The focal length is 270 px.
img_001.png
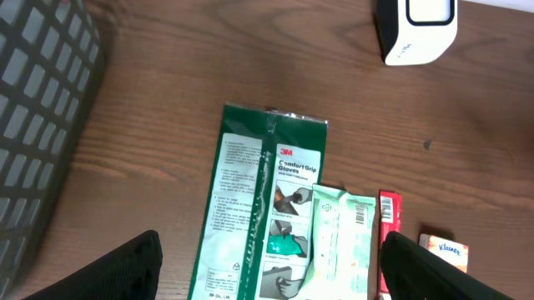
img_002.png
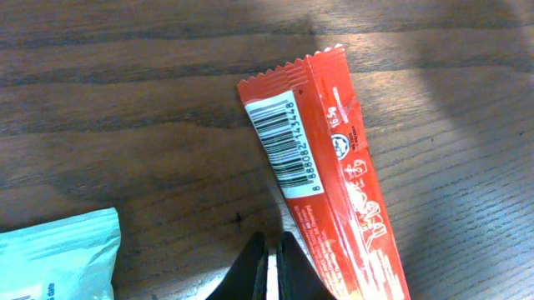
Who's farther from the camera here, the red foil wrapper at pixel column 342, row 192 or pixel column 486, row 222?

pixel column 486, row 222

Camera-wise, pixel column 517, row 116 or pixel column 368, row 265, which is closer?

pixel column 368, row 265

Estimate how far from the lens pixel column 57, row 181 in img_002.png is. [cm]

roughly 7.8 centimeters

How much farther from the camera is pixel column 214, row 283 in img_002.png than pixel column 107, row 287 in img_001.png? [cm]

2.7 centimeters

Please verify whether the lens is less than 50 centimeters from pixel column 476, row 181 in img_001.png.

yes

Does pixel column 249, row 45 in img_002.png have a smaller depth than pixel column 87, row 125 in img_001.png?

yes

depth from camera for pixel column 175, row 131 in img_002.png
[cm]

roughly 8.4 centimeters

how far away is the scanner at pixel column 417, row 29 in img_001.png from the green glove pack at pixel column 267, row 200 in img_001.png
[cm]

roughly 29.7 centimeters

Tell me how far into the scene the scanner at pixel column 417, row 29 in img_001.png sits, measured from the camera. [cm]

roughly 35.5 centimeters

